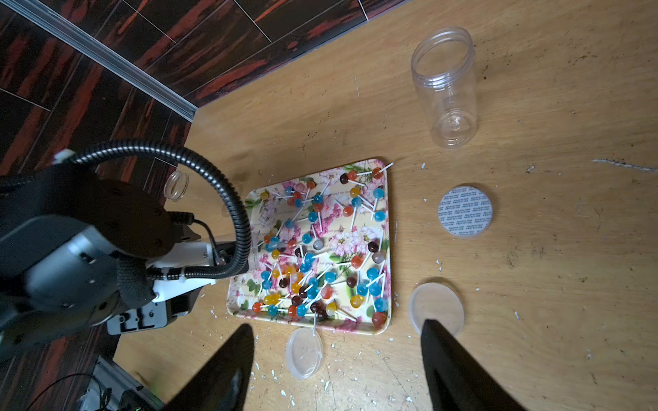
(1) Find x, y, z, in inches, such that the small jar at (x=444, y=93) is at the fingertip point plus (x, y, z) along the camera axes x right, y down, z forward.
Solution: (4.0, -5.7, 4.6)
